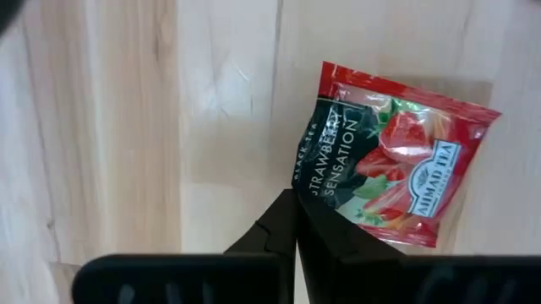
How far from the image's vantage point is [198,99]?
0.12 metres

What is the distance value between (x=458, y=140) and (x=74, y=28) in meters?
0.17

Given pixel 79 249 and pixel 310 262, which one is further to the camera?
pixel 79 249

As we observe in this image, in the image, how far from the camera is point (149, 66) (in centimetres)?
12.1

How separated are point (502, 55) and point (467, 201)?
0.197 feet

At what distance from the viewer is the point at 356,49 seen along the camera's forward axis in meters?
0.11

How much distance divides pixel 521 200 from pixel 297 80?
0.354 feet

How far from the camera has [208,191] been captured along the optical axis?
0.13 meters

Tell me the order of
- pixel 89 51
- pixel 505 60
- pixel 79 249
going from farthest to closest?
pixel 79 249 > pixel 89 51 > pixel 505 60

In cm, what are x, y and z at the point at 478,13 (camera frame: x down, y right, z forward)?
(-5.2, 7.6, 10.0)

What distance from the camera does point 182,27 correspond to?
0.377 ft

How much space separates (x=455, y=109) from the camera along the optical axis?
3.93 inches

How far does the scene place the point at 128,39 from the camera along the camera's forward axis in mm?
119

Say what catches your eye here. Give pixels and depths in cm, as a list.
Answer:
- tea sachet (390, 156): 10.3 cm

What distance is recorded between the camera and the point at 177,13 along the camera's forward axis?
0.11 metres

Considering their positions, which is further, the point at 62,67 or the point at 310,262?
the point at 62,67

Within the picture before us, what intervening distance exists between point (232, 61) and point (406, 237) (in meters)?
0.10

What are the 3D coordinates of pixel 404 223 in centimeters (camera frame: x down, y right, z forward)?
(2.8, 5.4, 11.1)
